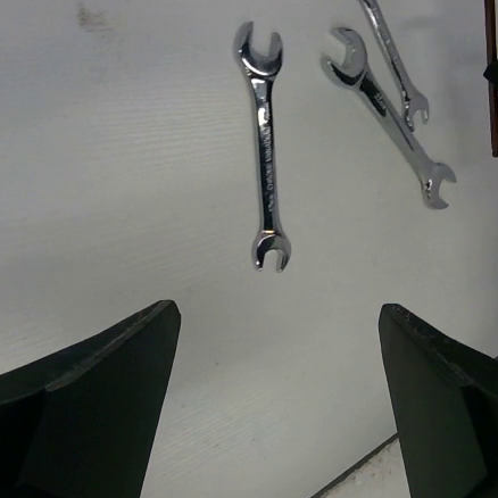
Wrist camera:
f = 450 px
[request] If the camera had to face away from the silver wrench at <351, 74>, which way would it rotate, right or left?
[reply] left
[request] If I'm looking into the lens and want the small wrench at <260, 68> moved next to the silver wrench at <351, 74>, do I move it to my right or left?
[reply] left
